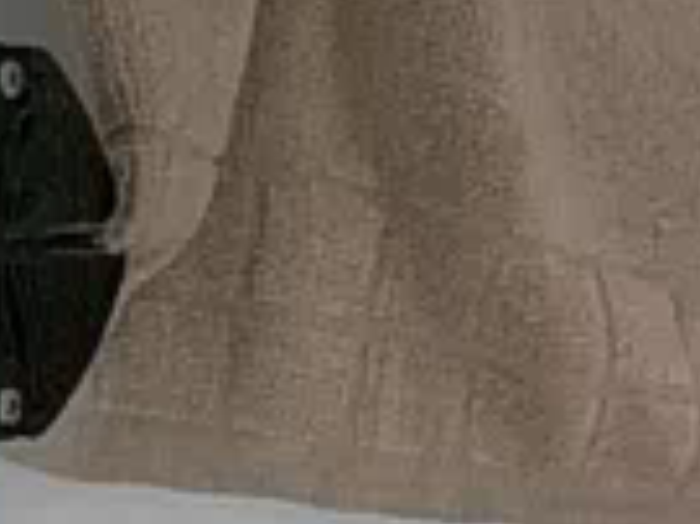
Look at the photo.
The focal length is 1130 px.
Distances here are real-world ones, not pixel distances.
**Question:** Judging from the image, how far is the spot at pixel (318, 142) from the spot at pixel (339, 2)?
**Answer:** 32mm.

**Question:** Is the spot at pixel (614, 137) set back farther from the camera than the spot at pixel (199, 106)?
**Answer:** Yep.

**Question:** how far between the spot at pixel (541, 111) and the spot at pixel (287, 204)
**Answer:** 65mm.

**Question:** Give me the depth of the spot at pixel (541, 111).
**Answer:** 265mm.

